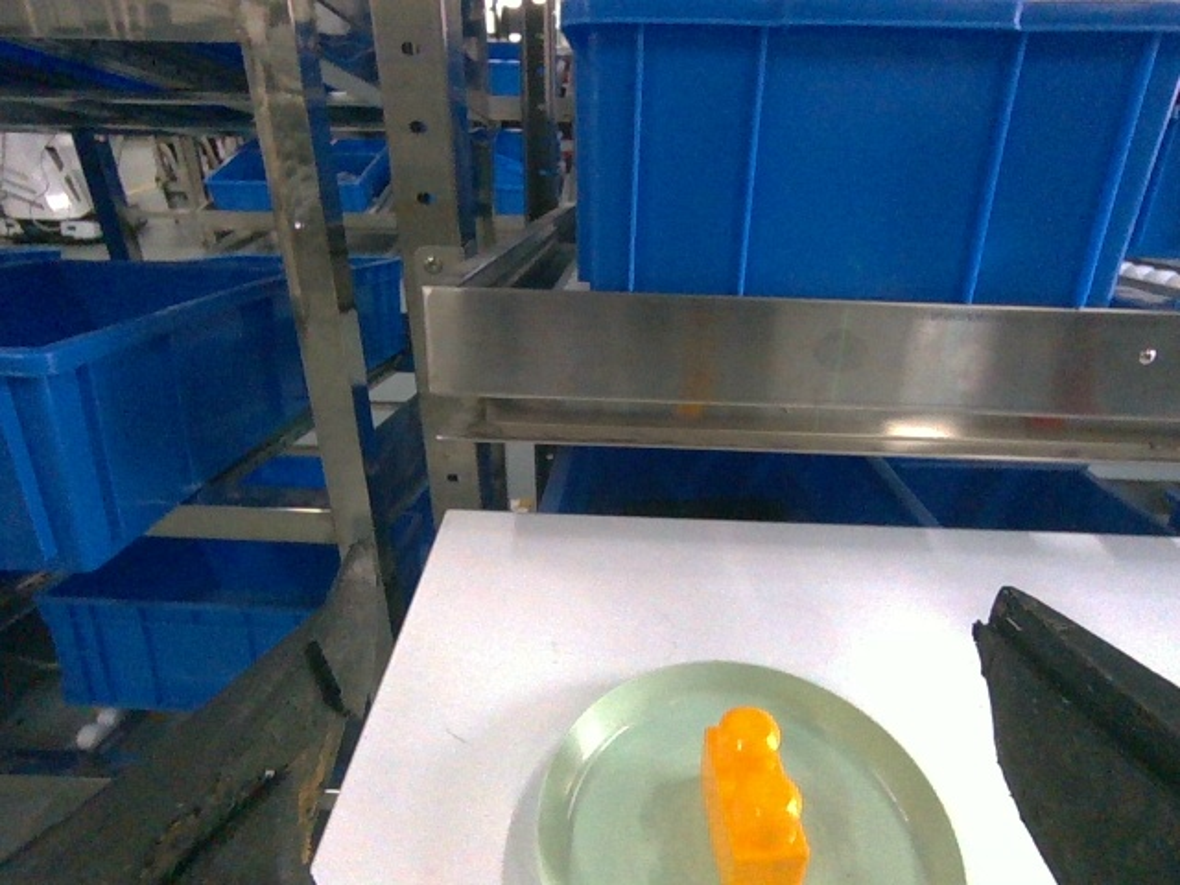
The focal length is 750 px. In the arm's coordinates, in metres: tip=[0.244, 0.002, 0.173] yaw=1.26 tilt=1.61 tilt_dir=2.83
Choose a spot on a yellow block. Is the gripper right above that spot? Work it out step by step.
Yellow block: pixel (753, 797)
Spot straight below the gripper: below the image
Offset right in the image ≈ 0.053 m
Offset up in the image ≈ 0.119 m
Image right, in the arm's axes = (cos(yaw), sin(yaw)) = (cos(1.26), sin(1.26)) = (0.306, 0.952)
Image up, in the arm's axes = (-sin(yaw), cos(yaw)) = (-0.952, 0.306)
Move = offset right × image right + offset up × image up = 0.053 × (0.306, 0.952) + 0.119 × (-0.952, 0.306) = (-0.097, 0.087) m
New position = tip + move = (0.244, 0.002) + (-0.097, 0.087) = (0.147, 0.089) m
Distance to move = √((-0.097)² + 0.087²) = 0.130 m
Lined up (within 0.02 m)? 0.130 ≥ 0.02, so no
